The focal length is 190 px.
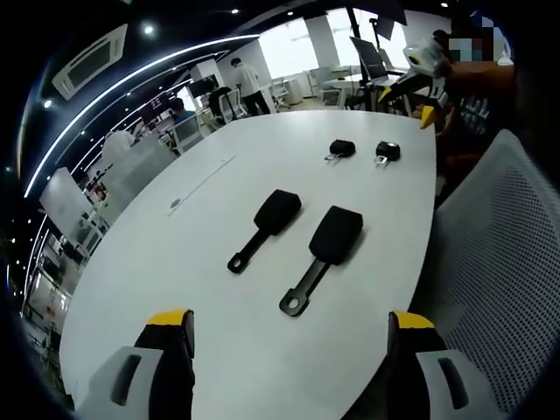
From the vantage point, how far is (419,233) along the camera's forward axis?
21.2 cm

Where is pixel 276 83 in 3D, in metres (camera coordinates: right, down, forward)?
(-0.261, -3.118, 3.346)

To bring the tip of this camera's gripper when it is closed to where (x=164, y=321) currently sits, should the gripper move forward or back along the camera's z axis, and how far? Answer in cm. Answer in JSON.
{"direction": "back", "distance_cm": 4.2}

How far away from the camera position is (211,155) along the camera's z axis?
60.5 cm

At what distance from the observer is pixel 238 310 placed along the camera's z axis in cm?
21.4

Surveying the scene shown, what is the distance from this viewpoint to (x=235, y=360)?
6.66 inches

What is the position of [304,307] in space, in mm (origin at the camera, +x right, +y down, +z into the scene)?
(19, 100, 197)

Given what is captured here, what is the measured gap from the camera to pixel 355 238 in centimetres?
22.6

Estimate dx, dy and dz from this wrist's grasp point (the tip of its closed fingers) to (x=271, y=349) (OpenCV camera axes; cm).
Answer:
(-2.1, 8.6, 5.6)

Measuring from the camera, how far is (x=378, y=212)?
0.26 metres

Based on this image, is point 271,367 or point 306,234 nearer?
point 271,367

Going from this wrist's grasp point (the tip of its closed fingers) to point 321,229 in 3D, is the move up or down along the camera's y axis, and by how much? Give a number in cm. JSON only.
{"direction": "up", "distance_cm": 4.8}

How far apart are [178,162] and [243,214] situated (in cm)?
62.9

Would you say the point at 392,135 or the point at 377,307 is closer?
the point at 377,307

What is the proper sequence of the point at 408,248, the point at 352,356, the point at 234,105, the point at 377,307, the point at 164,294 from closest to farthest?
the point at 352,356 < the point at 377,307 < the point at 408,248 < the point at 164,294 < the point at 234,105

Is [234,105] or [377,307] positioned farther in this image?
[234,105]

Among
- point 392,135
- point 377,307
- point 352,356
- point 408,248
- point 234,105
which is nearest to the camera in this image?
point 352,356

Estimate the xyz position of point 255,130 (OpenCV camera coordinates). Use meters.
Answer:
(-0.121, -0.346, 0.641)

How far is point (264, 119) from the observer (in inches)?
28.59

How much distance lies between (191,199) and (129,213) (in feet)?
1.30

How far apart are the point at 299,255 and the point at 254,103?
3.29m

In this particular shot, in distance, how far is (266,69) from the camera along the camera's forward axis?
11.161ft

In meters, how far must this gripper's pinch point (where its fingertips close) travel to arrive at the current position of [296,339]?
0.09

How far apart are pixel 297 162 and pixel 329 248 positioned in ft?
0.82

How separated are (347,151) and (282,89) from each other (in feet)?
13.66

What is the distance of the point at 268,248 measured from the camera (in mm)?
267

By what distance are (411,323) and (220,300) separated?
0.759ft
